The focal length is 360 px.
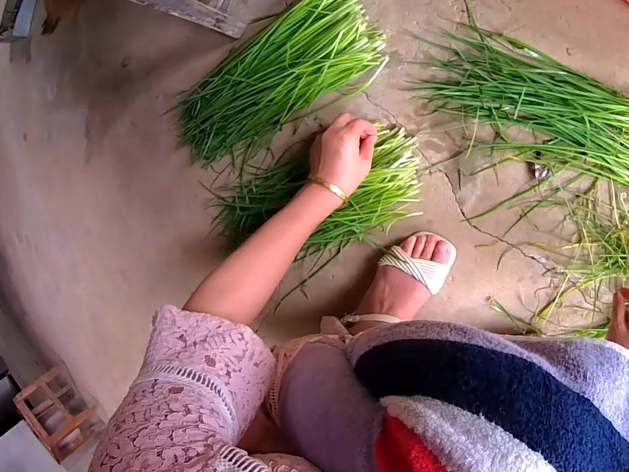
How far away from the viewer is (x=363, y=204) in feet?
1.509

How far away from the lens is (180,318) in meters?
0.281

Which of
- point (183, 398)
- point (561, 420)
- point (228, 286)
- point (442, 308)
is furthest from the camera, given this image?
point (442, 308)

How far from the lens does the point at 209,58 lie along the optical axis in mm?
542

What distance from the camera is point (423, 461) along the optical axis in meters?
0.126

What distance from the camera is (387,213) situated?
478 millimetres

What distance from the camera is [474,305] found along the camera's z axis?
19.20 inches

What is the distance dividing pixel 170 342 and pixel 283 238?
178 millimetres

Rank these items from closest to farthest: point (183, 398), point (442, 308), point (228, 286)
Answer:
1. point (183, 398)
2. point (228, 286)
3. point (442, 308)

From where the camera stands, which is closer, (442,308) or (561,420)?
(561,420)

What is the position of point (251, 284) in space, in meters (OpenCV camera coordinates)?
(-0.065, 0.049, 0.360)

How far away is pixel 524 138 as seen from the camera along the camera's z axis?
0.393 meters

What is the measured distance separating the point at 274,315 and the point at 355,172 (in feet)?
1.102

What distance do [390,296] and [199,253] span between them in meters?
0.391

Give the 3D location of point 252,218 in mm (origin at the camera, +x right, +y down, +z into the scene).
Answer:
(-100, -28, 566)

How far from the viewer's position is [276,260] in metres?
0.385

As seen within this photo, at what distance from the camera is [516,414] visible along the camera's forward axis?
0.392ft

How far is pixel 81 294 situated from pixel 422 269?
3.499 feet

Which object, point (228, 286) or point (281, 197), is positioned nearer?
point (228, 286)

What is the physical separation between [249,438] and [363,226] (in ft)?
1.075

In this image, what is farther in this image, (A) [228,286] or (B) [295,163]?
(B) [295,163]

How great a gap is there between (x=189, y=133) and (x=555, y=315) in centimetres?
66.5

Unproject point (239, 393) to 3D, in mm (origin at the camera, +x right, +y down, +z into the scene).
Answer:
(-59, 117, 245)
